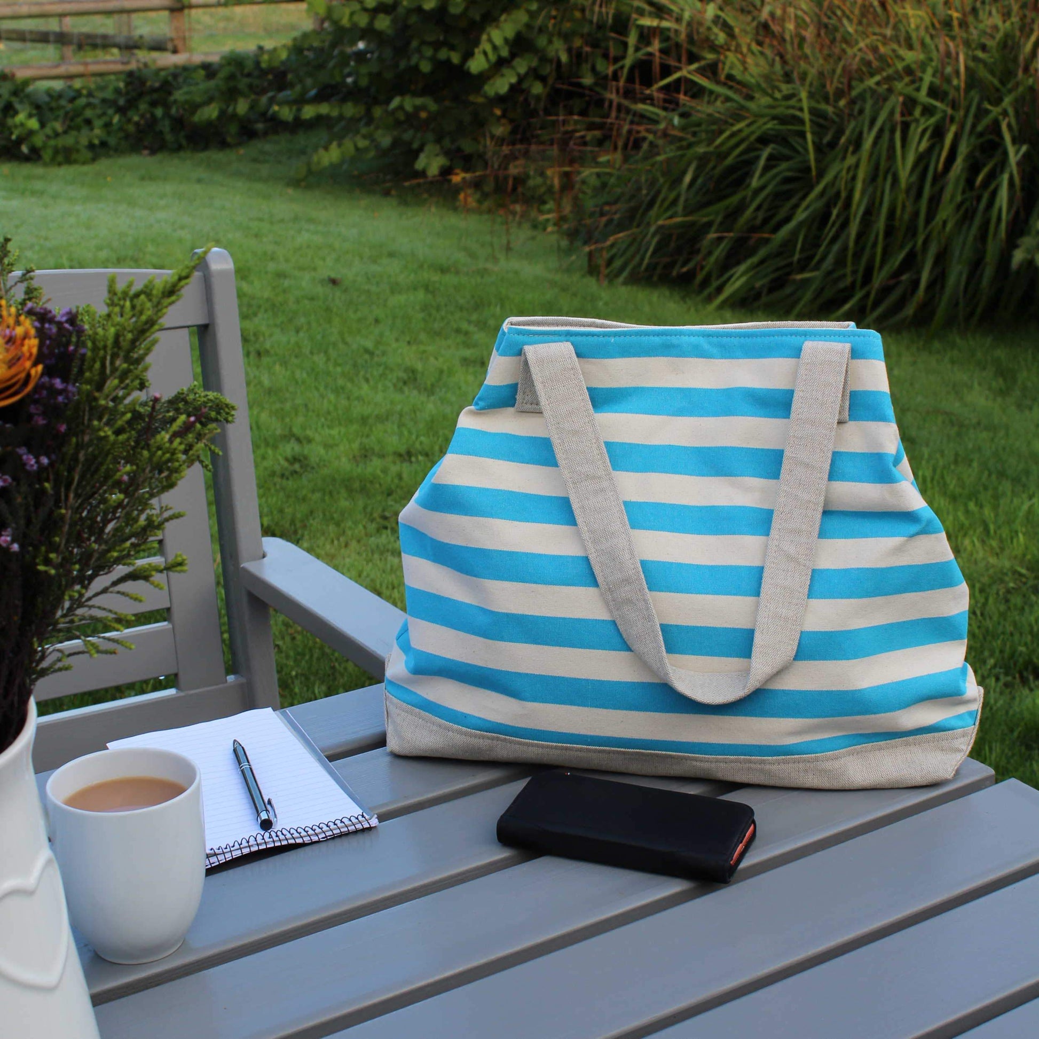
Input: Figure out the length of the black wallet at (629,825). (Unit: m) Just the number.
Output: 0.16
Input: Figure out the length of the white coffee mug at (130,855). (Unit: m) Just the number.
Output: 0.12
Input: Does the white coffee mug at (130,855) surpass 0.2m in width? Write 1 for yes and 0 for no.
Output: 0
